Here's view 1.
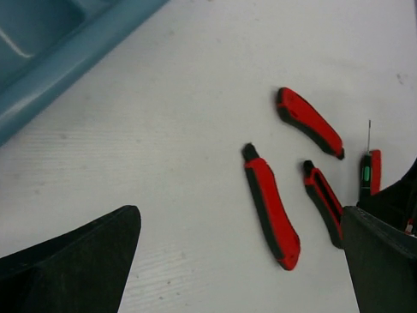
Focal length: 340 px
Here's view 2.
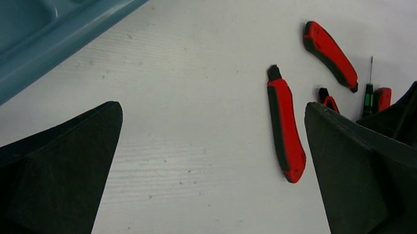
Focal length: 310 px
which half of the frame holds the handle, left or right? right
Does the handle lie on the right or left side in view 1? right
